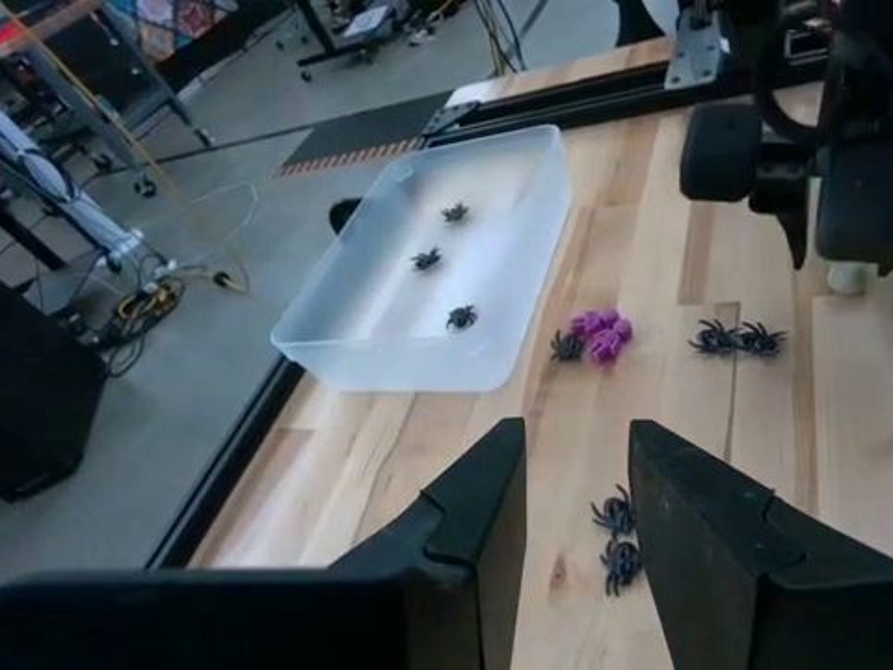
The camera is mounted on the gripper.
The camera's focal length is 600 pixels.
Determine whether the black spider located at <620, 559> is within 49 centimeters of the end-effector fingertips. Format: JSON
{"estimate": true}
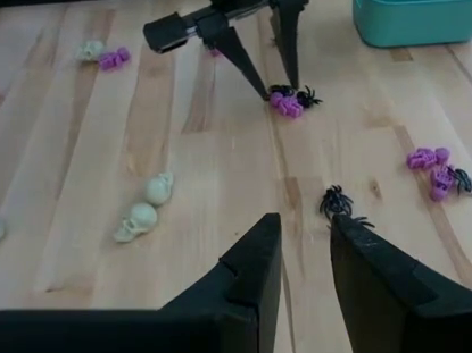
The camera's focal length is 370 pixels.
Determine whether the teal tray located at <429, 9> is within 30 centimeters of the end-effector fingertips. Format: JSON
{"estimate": false}
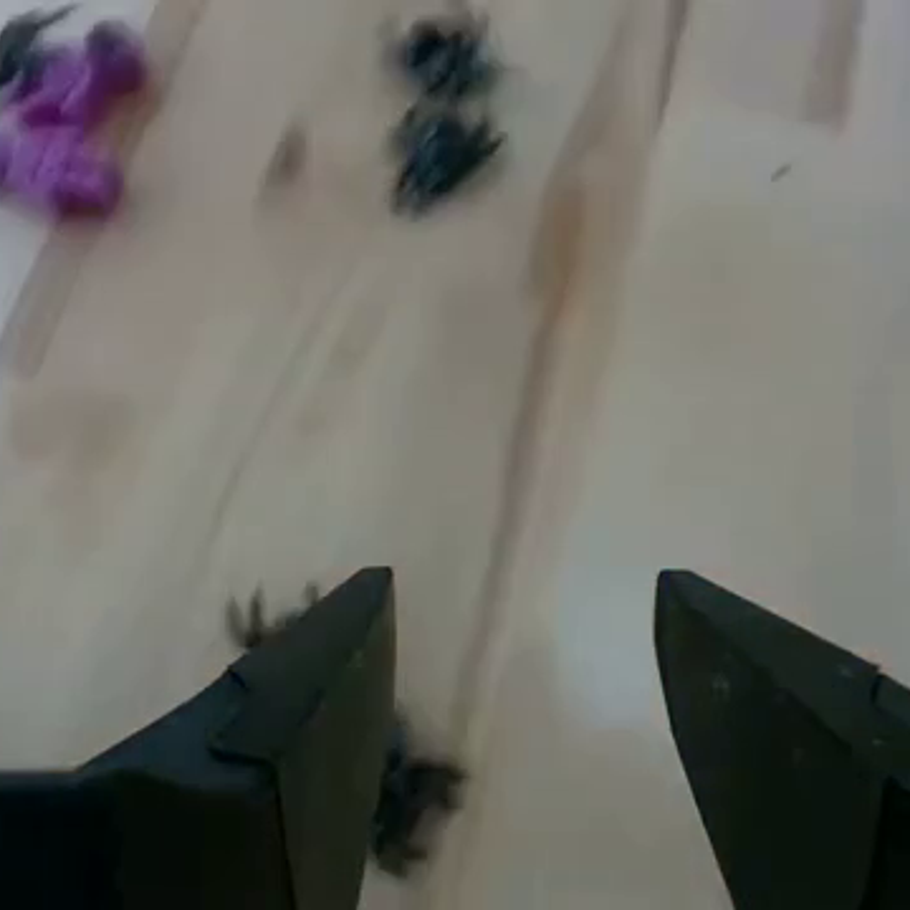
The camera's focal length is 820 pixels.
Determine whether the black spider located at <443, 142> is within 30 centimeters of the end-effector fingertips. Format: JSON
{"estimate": true}
